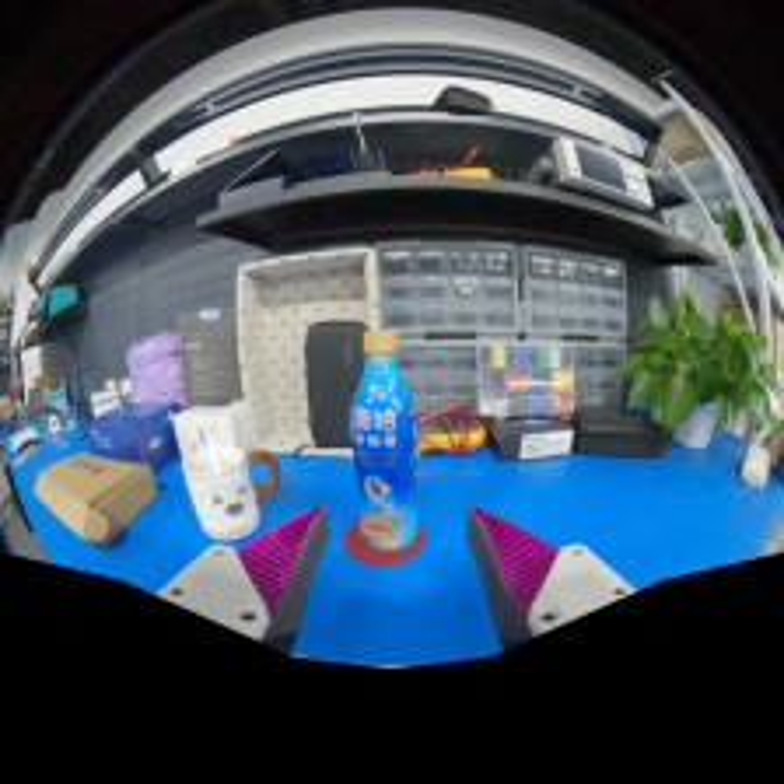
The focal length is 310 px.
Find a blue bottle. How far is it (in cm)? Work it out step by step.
Position in the image: (383, 421)
Edge pixels: (351, 439), (414, 439)
Size in pixels = 414 - 351 = 63 px
True size ~ 5.4 cm
Distance = focal length * true size / size in pixels = 310 * 5.4 / 63 = 26.6 cm
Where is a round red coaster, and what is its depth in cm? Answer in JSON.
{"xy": [355, 544], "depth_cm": 29.9}
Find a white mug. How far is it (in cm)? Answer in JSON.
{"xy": [225, 498], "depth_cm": 27.3}
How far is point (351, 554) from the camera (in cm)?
28.3
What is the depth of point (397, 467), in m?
0.26
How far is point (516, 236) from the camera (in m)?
0.64
